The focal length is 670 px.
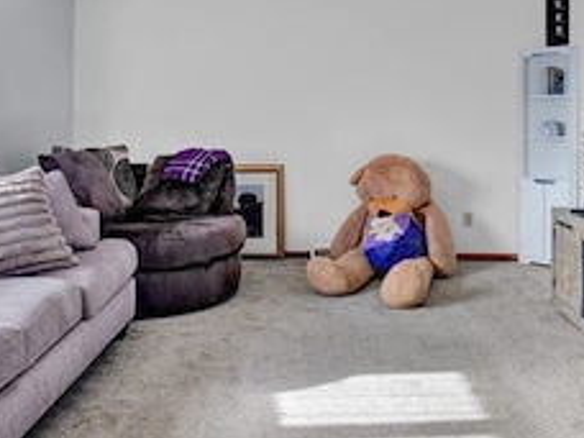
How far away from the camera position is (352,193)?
545cm

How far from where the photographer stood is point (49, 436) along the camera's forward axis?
2.55m

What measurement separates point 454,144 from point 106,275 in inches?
124

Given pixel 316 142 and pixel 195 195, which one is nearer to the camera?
pixel 195 195

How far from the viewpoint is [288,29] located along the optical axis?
5.27 m

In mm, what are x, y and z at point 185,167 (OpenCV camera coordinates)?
(-714, -368, 4560)

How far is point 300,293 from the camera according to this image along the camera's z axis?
4.49 metres

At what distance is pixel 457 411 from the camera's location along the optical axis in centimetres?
272

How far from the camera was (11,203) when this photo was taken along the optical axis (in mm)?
2967

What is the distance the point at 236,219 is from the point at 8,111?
165 centimetres

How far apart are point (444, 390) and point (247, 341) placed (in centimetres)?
108

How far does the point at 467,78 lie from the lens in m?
5.21

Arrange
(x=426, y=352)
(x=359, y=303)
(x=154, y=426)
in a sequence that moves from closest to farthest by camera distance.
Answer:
(x=154, y=426) < (x=426, y=352) < (x=359, y=303)

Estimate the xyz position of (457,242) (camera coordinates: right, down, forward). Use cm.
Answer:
(131, 15, 540)

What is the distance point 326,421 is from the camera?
266 cm

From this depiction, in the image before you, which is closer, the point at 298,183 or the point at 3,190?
the point at 3,190

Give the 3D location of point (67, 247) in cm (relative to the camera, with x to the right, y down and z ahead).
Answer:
(-103, 11, 319)

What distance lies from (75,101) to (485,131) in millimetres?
3326

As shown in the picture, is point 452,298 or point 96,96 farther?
point 96,96

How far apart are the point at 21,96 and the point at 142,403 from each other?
2.67 meters

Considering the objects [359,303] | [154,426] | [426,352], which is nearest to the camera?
[154,426]

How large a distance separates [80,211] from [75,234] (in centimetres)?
24

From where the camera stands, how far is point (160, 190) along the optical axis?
4.51m
